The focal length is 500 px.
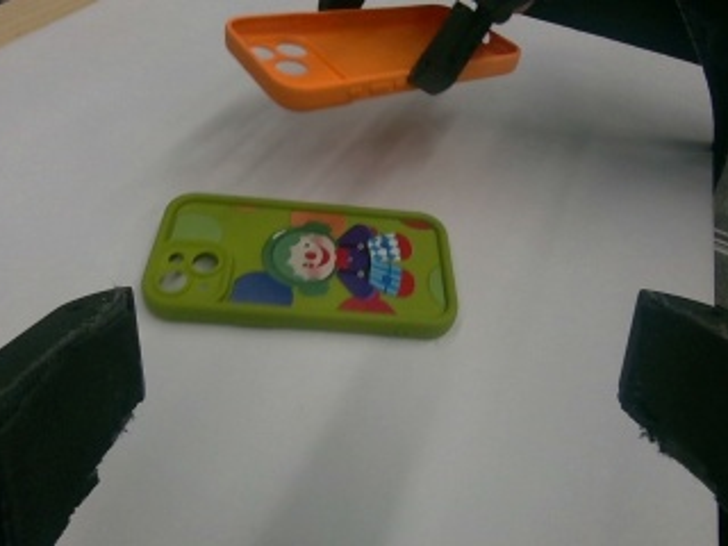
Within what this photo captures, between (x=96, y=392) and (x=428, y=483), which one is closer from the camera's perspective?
(x=96, y=392)

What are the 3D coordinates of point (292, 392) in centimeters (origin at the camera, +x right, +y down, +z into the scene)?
(-3.2, 5.2, 21.5)

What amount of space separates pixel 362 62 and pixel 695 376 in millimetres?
225

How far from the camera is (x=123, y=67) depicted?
348mm

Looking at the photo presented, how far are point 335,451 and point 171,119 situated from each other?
241 millimetres

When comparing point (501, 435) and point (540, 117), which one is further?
point (540, 117)

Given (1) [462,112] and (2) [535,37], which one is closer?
(1) [462,112]

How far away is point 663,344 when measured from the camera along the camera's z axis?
80mm

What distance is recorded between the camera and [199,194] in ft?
0.86

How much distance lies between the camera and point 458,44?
224 mm

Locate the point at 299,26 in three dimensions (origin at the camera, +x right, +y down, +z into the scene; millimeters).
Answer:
(-35, -132, 262)

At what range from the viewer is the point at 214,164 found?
0.30 metres

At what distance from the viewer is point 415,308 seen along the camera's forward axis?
0.783 feet

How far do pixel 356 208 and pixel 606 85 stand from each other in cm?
28.6

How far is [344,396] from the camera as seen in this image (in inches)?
8.55

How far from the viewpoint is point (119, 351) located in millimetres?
76

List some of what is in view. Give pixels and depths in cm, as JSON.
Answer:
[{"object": "green clown-print case", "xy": [303, 265], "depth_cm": 24.5}]

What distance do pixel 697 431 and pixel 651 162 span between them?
344 mm
